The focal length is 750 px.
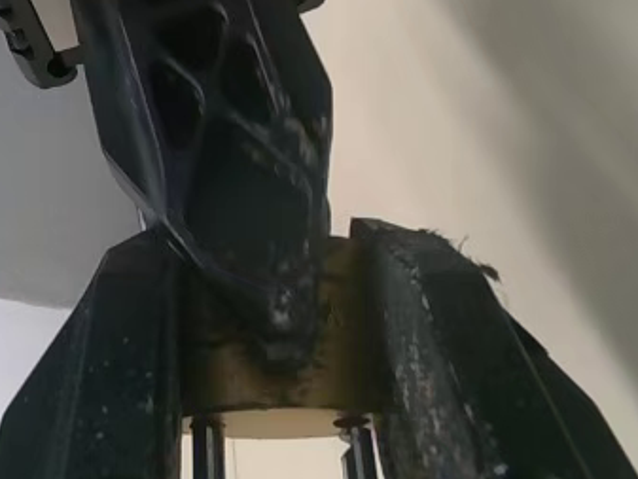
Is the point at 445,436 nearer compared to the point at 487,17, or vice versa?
the point at 445,436

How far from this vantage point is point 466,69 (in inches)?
10.49

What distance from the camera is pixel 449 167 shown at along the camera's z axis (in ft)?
0.89

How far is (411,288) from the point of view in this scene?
81 millimetres

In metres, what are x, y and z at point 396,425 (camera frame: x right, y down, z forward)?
(0.008, 0.020, 0.086)

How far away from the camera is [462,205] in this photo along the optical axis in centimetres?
26.1

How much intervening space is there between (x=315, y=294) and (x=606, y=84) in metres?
0.14

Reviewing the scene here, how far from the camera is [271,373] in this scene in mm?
88

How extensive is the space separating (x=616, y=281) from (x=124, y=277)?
5.73 inches

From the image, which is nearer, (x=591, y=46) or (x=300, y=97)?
(x=300, y=97)

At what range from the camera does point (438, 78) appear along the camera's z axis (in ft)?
0.93

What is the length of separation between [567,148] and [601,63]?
0.02m

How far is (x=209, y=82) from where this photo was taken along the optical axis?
0.08m

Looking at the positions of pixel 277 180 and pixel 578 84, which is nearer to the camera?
pixel 277 180

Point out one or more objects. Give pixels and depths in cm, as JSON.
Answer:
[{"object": "brass padlock", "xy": [264, 390], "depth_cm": 8.7}]

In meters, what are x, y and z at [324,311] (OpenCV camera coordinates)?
(0.000, 0.008, 0.091)

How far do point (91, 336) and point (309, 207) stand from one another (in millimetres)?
26

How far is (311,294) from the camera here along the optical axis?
86mm
